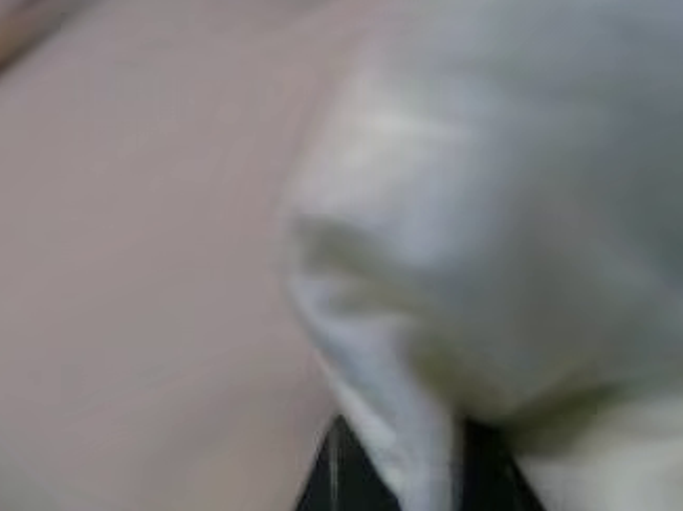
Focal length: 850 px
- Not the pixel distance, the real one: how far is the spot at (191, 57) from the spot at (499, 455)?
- ~32.9in
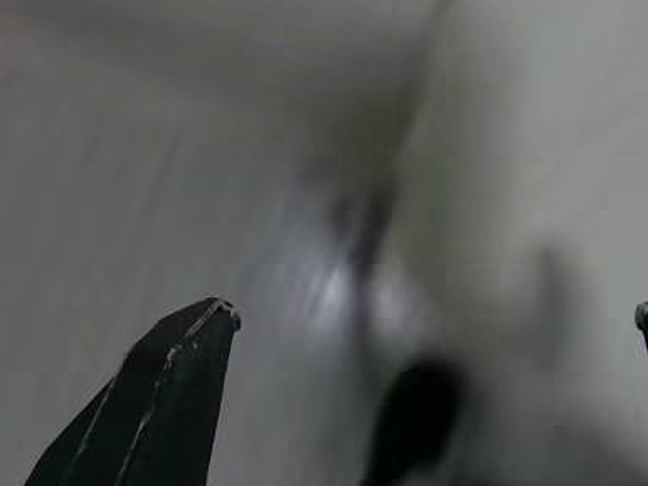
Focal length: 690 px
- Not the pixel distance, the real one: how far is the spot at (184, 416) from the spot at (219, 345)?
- ~0.7in
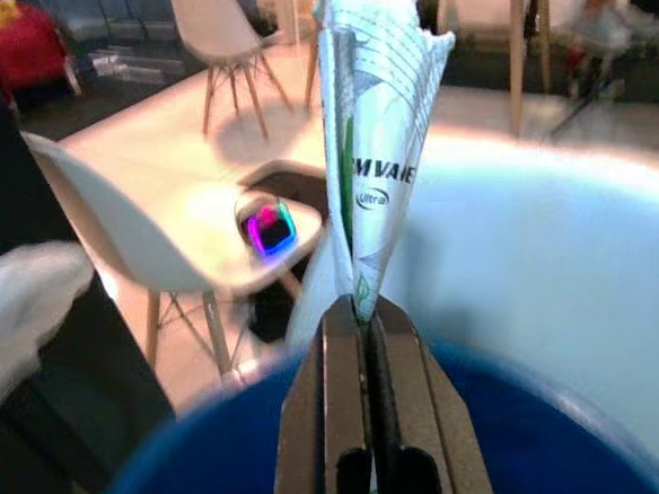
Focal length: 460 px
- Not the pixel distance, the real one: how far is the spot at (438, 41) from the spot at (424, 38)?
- ~0.2in
